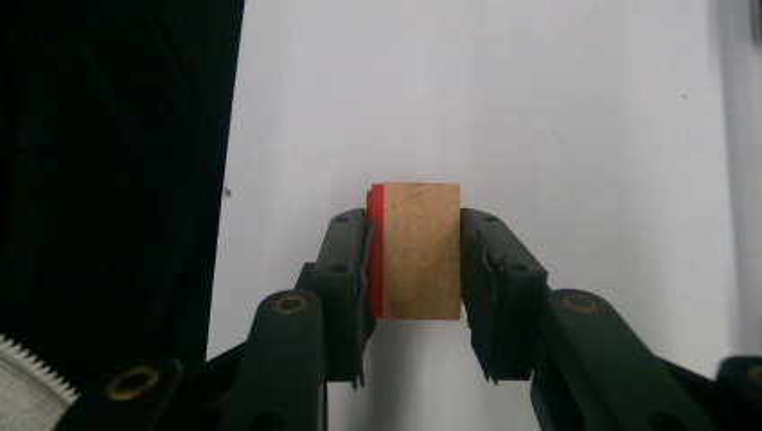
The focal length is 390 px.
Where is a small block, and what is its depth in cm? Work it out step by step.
Position in the image: (417, 250)
Edges: (413, 184), (413, 318)
Size in the image = 318 - 184 = 134 px
Actual size ~ 2.9 cm
Distance = focal length * actual size / size in the image = 390 * 2.9 / 134 = 8.4 cm
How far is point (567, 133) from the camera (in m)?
0.133
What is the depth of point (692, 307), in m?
0.125
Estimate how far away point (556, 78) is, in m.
0.136
